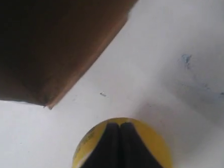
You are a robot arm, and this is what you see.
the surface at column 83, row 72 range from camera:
215 mm
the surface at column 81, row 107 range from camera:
208 mm
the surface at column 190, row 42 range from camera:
185 mm
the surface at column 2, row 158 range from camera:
227 mm
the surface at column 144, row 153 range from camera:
88 mm
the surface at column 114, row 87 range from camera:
201 mm
